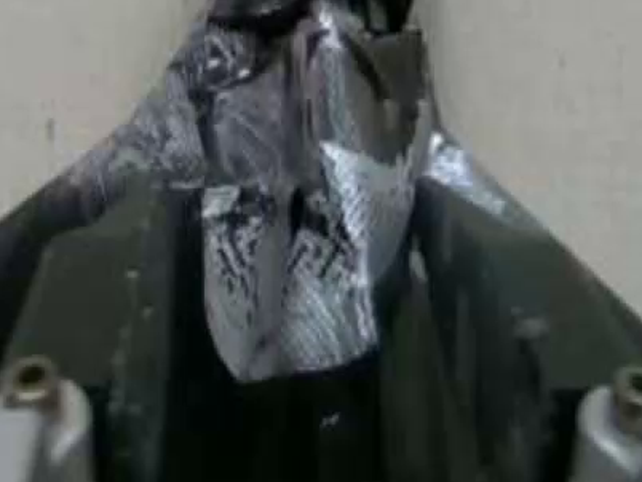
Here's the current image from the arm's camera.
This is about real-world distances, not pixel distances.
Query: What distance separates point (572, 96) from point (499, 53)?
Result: about 1.7 cm
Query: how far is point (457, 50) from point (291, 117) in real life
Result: about 6.6 cm
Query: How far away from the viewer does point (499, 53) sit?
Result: about 17.3 cm
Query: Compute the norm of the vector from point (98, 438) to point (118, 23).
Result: about 11.9 cm
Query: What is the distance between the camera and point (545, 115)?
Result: about 17.4 cm
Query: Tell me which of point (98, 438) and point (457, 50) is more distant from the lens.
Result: point (457, 50)
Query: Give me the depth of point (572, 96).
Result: about 17.3 cm
